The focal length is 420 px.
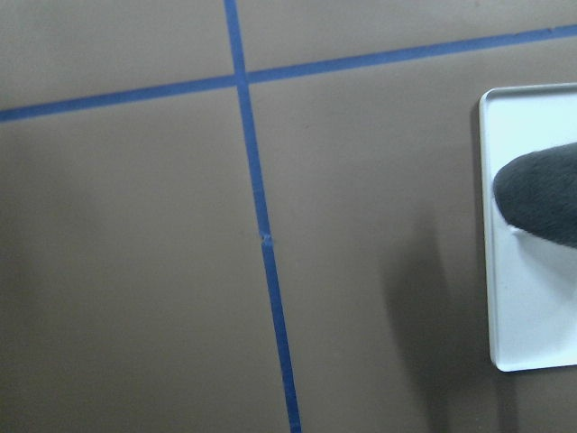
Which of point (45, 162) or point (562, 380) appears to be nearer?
point (45, 162)

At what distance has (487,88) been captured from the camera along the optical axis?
0.357 meters

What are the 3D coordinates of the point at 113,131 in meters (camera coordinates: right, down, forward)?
(-0.147, -0.073, 0.350)

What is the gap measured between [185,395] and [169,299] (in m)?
0.085

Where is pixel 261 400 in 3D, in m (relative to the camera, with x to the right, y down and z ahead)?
(-0.024, 0.159, 0.367)

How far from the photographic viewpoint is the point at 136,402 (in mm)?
364

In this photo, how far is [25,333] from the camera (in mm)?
357

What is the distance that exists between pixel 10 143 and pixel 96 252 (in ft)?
0.373

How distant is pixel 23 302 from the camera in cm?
35.6

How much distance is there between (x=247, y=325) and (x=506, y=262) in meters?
0.232

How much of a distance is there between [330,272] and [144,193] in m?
0.172

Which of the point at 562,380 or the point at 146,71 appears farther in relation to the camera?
the point at 562,380

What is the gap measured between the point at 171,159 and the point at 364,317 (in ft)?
0.701

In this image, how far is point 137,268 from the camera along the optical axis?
14.06 inches

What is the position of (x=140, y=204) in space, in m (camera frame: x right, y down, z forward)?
(-0.125, -0.012, 0.354)

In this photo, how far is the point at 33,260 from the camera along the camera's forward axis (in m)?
0.354

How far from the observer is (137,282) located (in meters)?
0.358

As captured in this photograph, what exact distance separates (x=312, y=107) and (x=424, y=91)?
0.096m

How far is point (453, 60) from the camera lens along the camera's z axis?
0.355m

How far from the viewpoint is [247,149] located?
354mm
